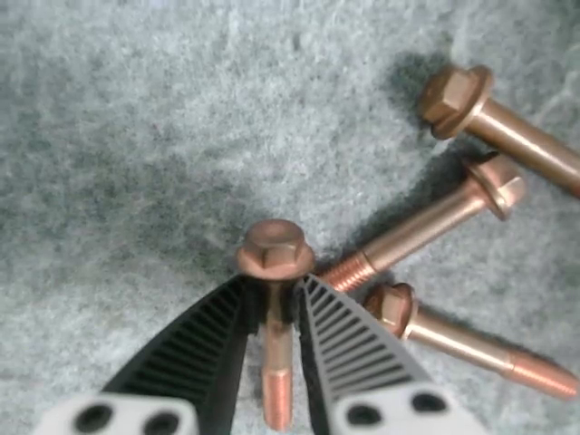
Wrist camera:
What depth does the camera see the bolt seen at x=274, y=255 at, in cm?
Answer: About 10.6 cm.
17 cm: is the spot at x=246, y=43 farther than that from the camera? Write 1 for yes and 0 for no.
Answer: 0
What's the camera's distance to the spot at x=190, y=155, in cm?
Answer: About 12.0 cm.
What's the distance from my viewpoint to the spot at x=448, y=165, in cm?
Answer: About 11.8 cm.
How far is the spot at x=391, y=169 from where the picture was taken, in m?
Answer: About 0.119 m.
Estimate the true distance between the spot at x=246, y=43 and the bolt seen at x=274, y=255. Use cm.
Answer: About 5.8 cm.
